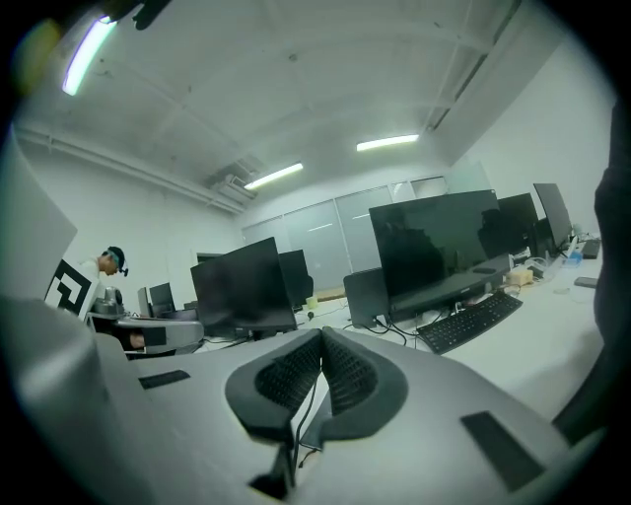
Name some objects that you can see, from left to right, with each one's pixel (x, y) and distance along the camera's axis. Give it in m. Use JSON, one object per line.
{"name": "black computer monitor", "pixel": [244, 288], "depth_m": 0.614}
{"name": "black computer monitor", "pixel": [299, 285], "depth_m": 1.132}

